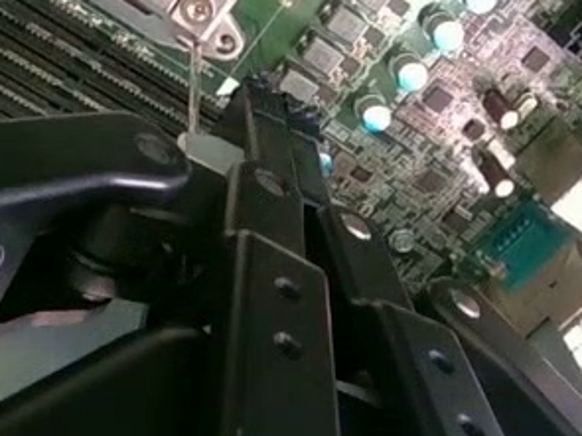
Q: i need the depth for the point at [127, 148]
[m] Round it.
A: 0.11 m
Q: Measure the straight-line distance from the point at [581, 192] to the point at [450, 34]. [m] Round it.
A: 0.05 m
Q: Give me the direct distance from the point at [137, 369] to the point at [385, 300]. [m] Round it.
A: 0.04 m
